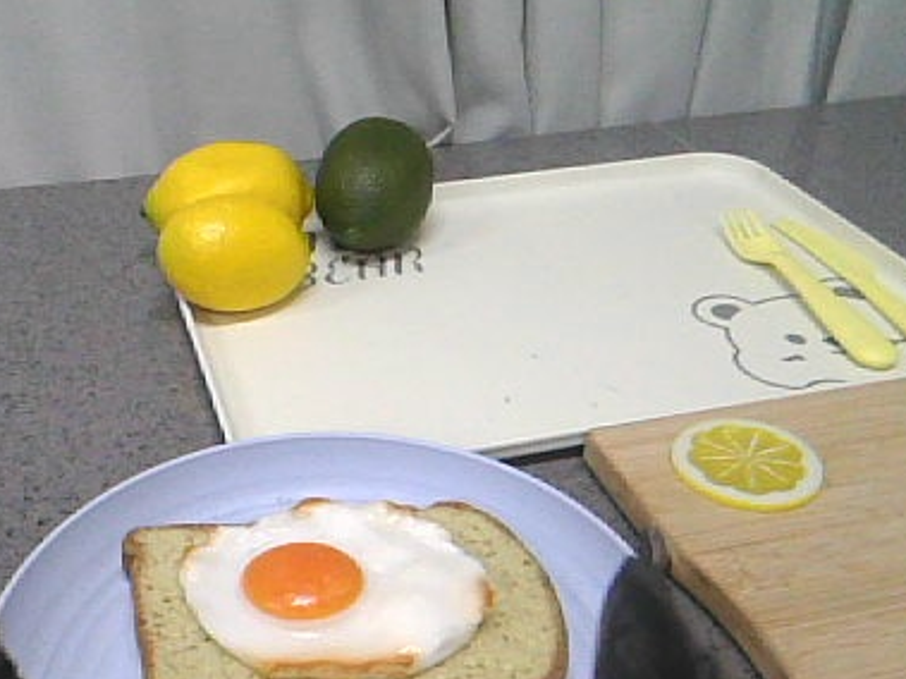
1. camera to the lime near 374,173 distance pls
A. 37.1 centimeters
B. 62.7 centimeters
B. 62.7 centimeters
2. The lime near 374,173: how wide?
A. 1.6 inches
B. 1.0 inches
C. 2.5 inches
C. 2.5 inches
